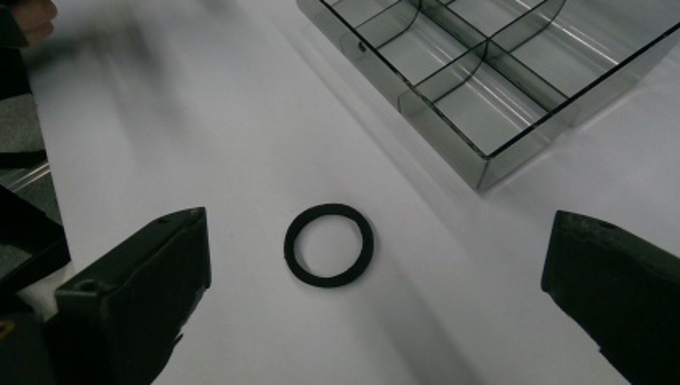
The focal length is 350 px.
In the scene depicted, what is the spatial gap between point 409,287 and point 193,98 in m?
0.199

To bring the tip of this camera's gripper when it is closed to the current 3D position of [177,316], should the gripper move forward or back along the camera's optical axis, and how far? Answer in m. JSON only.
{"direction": "back", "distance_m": 0.044}

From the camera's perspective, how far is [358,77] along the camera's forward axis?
0.229m

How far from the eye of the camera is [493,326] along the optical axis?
15.6 cm

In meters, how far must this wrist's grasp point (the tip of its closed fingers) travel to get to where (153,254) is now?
0.067

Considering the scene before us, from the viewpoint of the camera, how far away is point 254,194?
209 mm

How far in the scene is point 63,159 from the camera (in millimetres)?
254

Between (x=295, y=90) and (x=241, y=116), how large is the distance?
0.041m

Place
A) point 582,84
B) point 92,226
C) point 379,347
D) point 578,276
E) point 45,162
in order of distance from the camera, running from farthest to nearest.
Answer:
point 45,162 > point 92,226 > point 582,84 > point 379,347 > point 578,276

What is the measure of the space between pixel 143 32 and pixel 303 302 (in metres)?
0.271

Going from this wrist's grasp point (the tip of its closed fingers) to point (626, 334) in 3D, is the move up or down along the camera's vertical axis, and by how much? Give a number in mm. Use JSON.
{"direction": "down", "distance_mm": 22}

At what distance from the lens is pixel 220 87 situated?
0.824 feet

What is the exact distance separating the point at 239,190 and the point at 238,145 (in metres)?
0.033

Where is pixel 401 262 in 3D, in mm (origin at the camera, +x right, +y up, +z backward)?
(31, -35, -175)

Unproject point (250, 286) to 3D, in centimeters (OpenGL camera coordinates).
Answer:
(-4.7, -5.0, -18.6)

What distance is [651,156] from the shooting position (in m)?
0.172

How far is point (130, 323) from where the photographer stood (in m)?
0.055

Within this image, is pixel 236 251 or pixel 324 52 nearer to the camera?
pixel 236 251

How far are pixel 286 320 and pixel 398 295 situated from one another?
0.058 meters

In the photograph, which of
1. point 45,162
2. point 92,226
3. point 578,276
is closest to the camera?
point 578,276

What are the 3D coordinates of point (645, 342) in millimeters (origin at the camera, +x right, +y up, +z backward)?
(58, -28, -65)

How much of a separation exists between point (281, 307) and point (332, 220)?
52 millimetres

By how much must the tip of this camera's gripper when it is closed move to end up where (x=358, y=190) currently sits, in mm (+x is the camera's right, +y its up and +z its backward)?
(2, 8, -84)

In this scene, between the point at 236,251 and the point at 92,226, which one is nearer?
the point at 236,251

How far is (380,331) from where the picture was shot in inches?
6.47

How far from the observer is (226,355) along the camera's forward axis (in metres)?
0.174

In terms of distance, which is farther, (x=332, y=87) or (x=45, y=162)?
(x=45, y=162)
